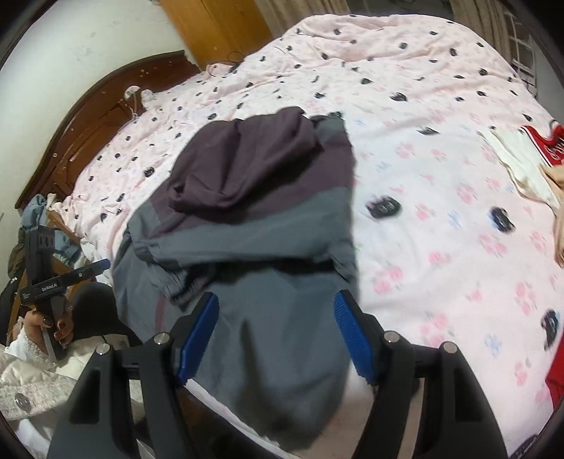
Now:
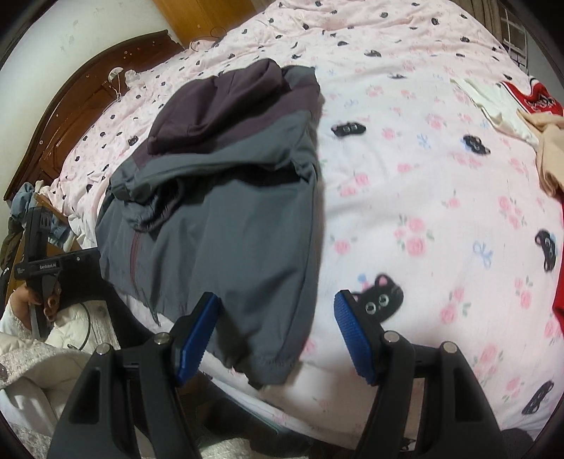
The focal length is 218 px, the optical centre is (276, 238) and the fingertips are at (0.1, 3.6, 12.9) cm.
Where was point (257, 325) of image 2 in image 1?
[292, 409]
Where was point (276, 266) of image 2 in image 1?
[316, 371]
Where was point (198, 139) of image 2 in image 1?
[227, 208]
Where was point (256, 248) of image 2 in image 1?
[296, 349]
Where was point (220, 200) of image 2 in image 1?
[256, 290]
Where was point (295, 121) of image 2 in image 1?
[334, 206]
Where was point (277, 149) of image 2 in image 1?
[317, 242]
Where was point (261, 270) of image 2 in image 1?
[301, 370]
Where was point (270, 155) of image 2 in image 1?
[310, 249]
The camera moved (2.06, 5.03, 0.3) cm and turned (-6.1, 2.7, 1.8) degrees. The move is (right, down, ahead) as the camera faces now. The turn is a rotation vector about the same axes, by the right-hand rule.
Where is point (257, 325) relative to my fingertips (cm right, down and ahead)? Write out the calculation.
Match in image 1: (292, 409)
Lens distortion: too large to triangulate
Depth by eye ≈ 12.3 cm
Right of the camera ≈ -1.1 cm
Down from the camera ≈ 5.2 cm
From the fingertips = (right, down, depth) - fingertips = (-1.1, 5.2, 12.3) - (0.1, 3.6, 12.9) = (-1.2, 1.6, -0.6) cm
Between the fingers? maybe
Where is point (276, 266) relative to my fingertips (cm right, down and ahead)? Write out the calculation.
Match in image 1: (316, 371)
Lens distortion: too large to triangulate
Depth by eye ≈ 12.2 cm
Right of the camera = (x - centre x) · depth / focal length = (276 - 276) · 12.2 / 218 = 0.0 cm
Down from the camera = (y - centre y) · depth / focal length = (266 - 238) · 12.2 / 218 = 1.6 cm
From the fingertips = (right, down, depth) - fingertips = (0.0, 1.6, 12.2) - (0.1, 3.6, 12.9) = (-0.1, -2.0, -0.7) cm
Between the fingers? no
